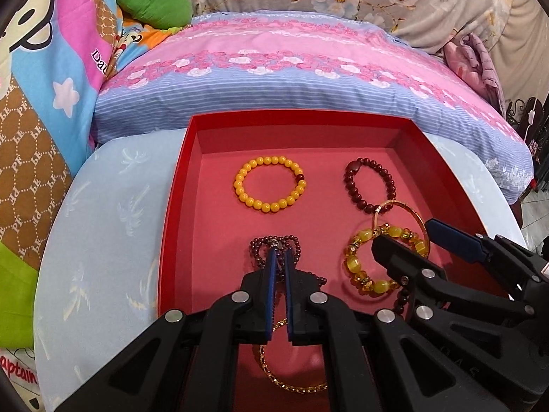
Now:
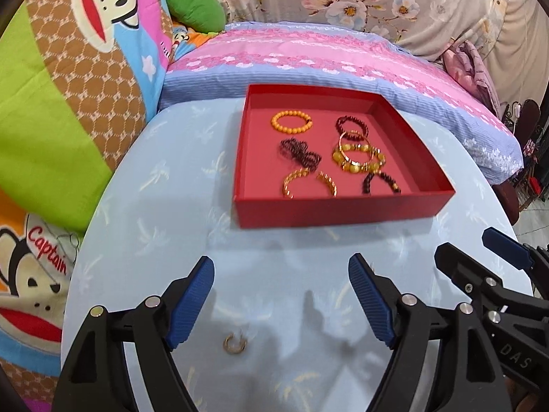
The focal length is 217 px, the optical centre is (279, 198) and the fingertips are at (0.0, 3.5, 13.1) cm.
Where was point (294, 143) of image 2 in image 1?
[274, 245]
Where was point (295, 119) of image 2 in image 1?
[276, 175]
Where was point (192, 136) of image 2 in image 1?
[115, 219]
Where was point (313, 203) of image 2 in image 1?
out of view
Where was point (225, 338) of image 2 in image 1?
out of view
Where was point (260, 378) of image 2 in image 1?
out of view
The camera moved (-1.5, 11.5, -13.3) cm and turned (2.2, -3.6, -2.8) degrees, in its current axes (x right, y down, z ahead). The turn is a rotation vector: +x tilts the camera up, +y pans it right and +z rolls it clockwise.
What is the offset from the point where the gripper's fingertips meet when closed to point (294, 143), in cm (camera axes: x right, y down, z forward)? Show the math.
Match in image 1: (274, 245)
Lens distortion: small
With the camera's turn undone = (274, 245) rotated by (-2.2, 3.6, 2.8) degrees = (285, 254)
Disparity in y = 254 - 143 = 111 px
Pixels from centre = 254 - 198 = 56 px
Depth = (focal length * move down - pixels from centre * move ahead) / disparity = (217 * 11.5 - 56 * (-13.3)) / 111 = (2495.5 - (-744.8)) / 111 = 3240.3 / 111 = 29.2 cm
Right of the camera ≈ 2.0 cm
Down from the camera ≈ -7.6 cm
Offset = (right, down, depth) - fingertips = (2.0, -7.6, 29.2) - (0.0, 3.5, 13.1) = (2.0, -11.1, 16.1) cm
Between the fingers? no
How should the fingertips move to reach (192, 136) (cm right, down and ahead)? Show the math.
Match in image 1: (115, 219)
Lens distortion: too large to triangulate
Depth ≈ 30.5 cm
Right of the camera ≈ -13.4 cm
Down from the camera ≈ -9.5 cm
Offset = (right, down, depth) - fingertips = (-13.4, -9.5, 30.5) - (0.0, 3.5, 13.1) = (-13.4, -13.0, 17.4) cm
Between the fingers? no
